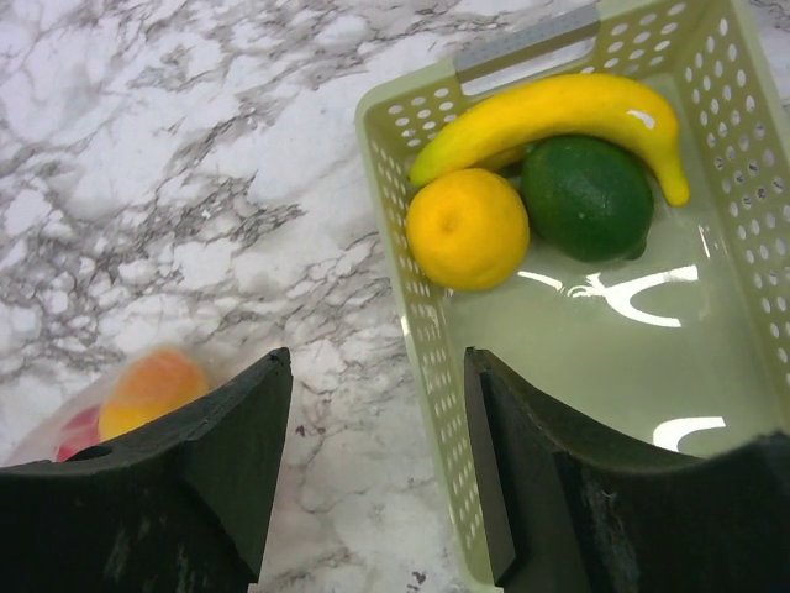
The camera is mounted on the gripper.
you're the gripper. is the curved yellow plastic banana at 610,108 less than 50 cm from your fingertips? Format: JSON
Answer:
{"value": true}
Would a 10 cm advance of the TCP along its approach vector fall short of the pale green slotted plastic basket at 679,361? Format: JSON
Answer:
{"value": false}
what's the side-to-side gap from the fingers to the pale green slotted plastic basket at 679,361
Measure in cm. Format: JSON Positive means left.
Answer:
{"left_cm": -18.6}
